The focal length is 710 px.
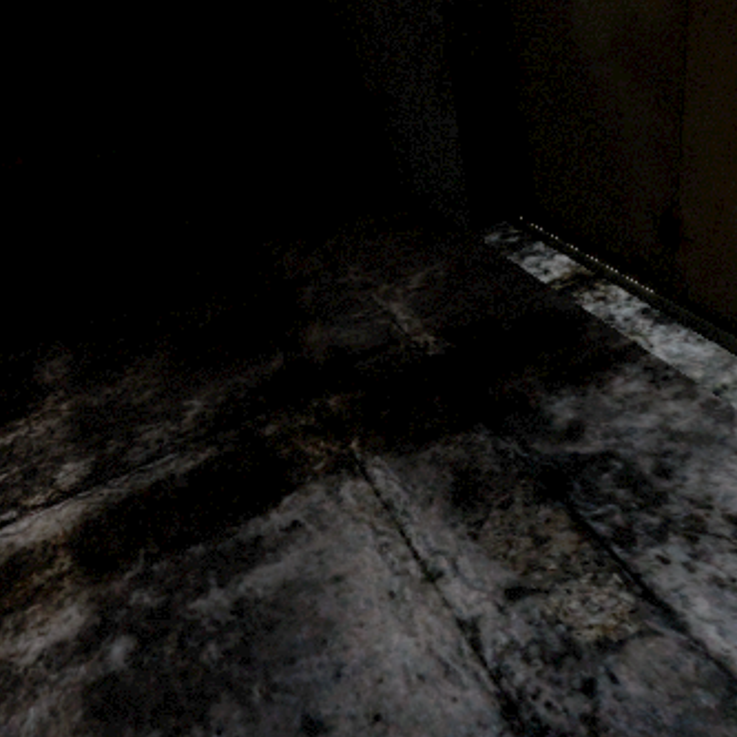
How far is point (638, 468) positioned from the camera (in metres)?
2.77

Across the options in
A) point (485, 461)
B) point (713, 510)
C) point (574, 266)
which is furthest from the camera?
point (574, 266)

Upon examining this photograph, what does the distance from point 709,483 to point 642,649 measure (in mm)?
750

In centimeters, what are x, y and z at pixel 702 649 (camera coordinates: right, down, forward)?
(98, 85, 214)

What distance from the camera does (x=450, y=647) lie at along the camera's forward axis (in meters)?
2.29

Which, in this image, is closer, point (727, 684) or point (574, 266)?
point (727, 684)

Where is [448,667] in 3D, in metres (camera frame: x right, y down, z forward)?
(0.25, 0.97, 2.24)

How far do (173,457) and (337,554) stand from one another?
1.16 m

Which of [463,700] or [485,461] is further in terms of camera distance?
[485,461]

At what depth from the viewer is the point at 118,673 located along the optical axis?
246cm

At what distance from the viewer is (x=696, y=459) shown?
275cm

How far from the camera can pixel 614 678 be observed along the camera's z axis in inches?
83.2

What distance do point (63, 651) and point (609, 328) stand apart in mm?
2820

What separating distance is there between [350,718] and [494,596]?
2.10ft

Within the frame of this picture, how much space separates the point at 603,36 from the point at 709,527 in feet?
7.07

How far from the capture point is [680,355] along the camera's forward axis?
3256 mm

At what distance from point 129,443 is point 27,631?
1141 millimetres

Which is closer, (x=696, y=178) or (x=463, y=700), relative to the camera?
(x=463, y=700)

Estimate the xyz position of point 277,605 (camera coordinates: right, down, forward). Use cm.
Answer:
(-35, 90, 257)

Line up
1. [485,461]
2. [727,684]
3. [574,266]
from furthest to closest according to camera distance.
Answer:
[574,266] → [485,461] → [727,684]

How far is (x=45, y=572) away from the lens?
2965 millimetres

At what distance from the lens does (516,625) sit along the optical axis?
7.60 feet

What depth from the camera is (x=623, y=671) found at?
83.6 inches
